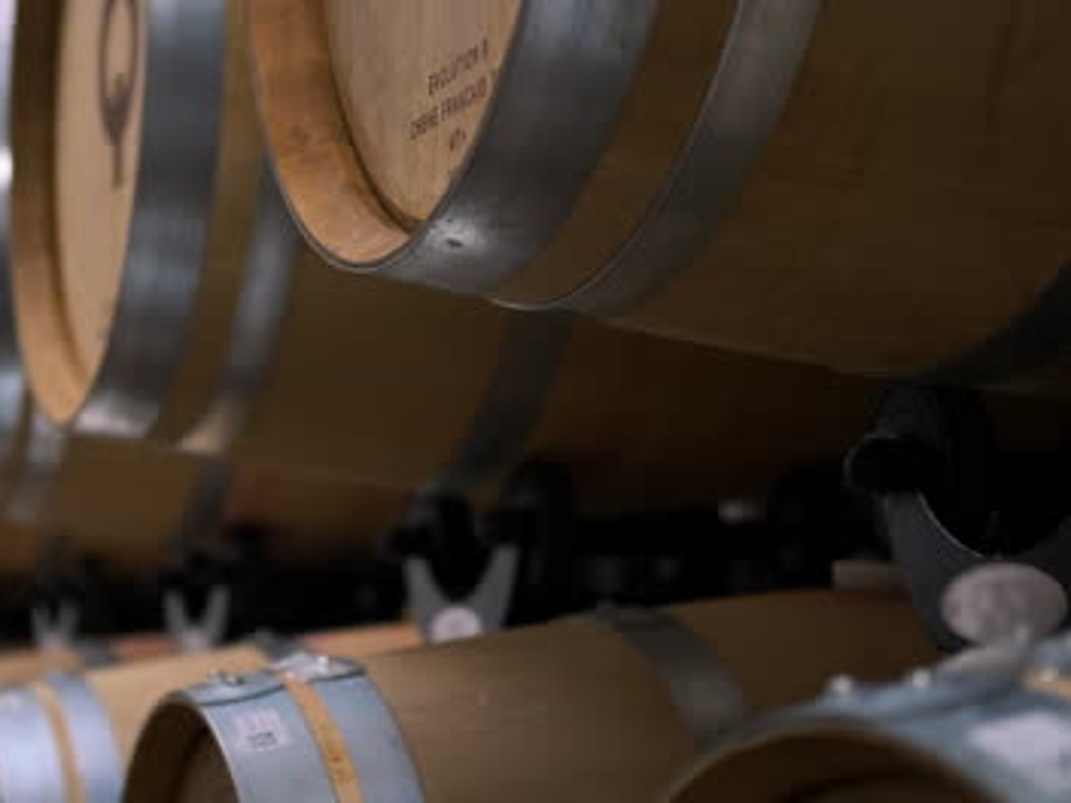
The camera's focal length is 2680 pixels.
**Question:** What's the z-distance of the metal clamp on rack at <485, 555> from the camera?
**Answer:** 2.55 meters

